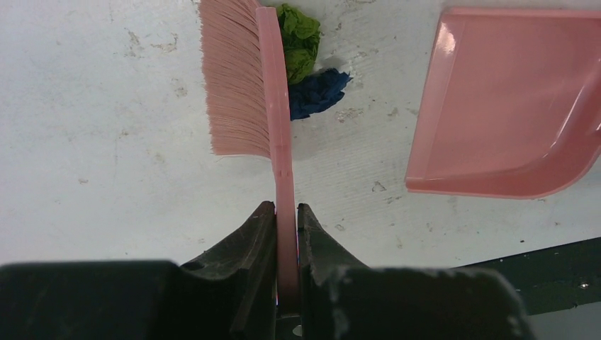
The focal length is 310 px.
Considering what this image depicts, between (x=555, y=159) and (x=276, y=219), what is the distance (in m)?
0.26

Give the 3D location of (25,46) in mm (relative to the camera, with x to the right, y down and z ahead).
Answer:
(-183, -85, 203)

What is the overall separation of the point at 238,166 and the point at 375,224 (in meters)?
0.15

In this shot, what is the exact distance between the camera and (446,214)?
0.30m

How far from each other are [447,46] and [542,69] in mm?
72

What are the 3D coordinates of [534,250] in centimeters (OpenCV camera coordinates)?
(25.9, 8.4, 33.3)

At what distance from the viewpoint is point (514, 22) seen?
0.20m

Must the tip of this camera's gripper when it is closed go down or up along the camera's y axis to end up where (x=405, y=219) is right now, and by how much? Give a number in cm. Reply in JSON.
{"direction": "down", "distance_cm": 2.8}

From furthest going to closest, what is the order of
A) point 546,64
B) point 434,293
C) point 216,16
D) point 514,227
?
point 514,227 → point 546,64 → point 216,16 → point 434,293

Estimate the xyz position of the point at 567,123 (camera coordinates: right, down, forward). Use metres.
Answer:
(0.209, -0.039, 0.236)

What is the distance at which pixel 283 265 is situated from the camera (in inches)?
4.24

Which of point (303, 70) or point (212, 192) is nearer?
point (303, 70)

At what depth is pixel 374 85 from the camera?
0.726ft

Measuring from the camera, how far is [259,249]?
88 millimetres

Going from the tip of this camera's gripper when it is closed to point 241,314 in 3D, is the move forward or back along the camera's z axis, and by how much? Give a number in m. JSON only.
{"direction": "back", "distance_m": 0.086}

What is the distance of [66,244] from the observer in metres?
0.32

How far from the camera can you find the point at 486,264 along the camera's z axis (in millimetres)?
344

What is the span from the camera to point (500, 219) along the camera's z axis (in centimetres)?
30.3

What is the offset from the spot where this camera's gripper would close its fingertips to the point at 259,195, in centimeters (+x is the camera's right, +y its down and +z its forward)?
(-3.1, 0.3, 13.3)

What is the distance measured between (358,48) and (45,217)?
32.8cm

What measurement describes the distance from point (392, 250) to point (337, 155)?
0.14 metres

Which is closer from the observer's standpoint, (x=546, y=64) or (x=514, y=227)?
(x=546, y=64)

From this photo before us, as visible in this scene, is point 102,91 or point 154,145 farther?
point 154,145

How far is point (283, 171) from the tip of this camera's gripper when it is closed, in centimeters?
2.6

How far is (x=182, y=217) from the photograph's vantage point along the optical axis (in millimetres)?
297

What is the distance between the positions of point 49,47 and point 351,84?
0.21m

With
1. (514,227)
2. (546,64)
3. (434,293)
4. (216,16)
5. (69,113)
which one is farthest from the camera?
(514,227)
